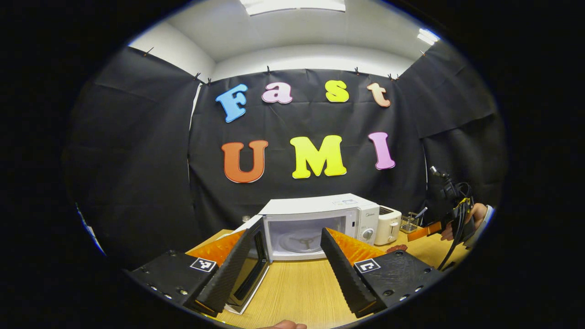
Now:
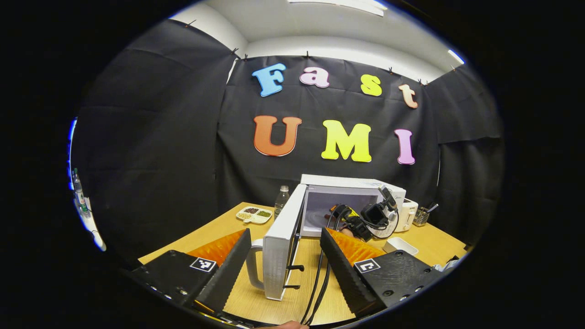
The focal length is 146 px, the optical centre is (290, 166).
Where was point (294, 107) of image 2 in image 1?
[259, 129]
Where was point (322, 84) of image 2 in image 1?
[285, 100]
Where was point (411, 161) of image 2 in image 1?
[391, 164]
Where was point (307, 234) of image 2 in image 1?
[278, 258]
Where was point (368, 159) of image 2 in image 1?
[343, 171]
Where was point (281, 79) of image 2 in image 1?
[244, 101]
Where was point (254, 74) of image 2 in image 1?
[217, 99]
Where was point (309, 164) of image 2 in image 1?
[281, 187]
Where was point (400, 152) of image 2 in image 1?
[377, 157]
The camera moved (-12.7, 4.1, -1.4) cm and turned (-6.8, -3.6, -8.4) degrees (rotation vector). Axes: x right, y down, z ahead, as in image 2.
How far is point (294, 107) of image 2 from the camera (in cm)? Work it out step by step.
Same point in image 1: (259, 129)
Lens distortion: too large to triangulate
Estimated depth ~ 91.4 cm
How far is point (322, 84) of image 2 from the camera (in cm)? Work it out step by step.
Same point in image 1: (285, 100)
Lens distortion: too large to triangulate
Estimated depth ~ 90.2 cm
